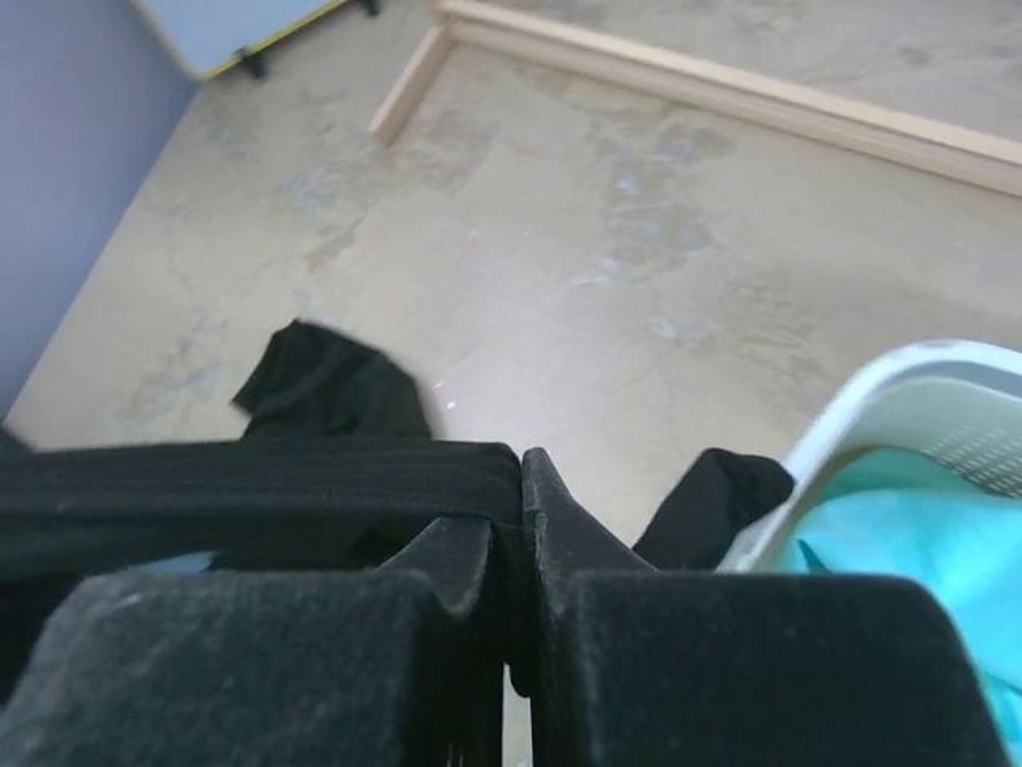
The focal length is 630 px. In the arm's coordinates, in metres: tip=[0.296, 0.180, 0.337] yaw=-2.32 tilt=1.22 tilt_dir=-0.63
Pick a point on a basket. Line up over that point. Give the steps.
Basket: pixel (942, 400)
Spot straight below the gripper: (657, 545)
Error right in the image ≈ 0.141 m
Error up in the image ≈ 0.047 m
Image right, in the arm's axes = (cos(yaw), sin(yaw)) = (cos(-2.32), sin(-2.32)) = (-0.681, -0.732)
Image up, in the arm's axes = (-sin(yaw), cos(yaw)) = (0.732, -0.681)
Move = error right × image right + error up × image up = 0.141 × (-0.681, -0.732) + 0.047 × (0.732, -0.681) = (-0.062, -0.135) m
New position = tip + move = (0.296, 0.180) + (-0.062, -0.135) = (0.234, 0.045) m
Length of the move = √((-0.062)² + (-0.135)²) = 0.149 m
Lined up before the move (within 0.02 m)? 0.149 ≥ 0.02, so no
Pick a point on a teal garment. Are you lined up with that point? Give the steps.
Teal garment: pixel (896, 515)
Spot straight below the gripper: (657, 545)
Error right in the image ≈ 0.131 m
Error up in the image ≈ 0.004 m
Image right, in the arm's axes = (cos(yaw), sin(yaw)) = (cos(-2.32), sin(-2.32)) = (-0.681, -0.732)
Image up, in the arm's axes = (-sin(yaw), cos(yaw)) = (0.732, -0.681)
Move = error right × image right + error up × image up = 0.131 × (-0.681, -0.732) + 0.004 × (0.732, -0.681) = (-0.086, -0.099) m
New position = tip + move = (0.296, 0.180) + (-0.086, -0.099) = (0.210, 0.081) m
Length of the move = √((-0.086)² + (-0.099)²) = 0.131 m
Lined up (within 0.02 m)? 0.131 ≥ 0.02, so no
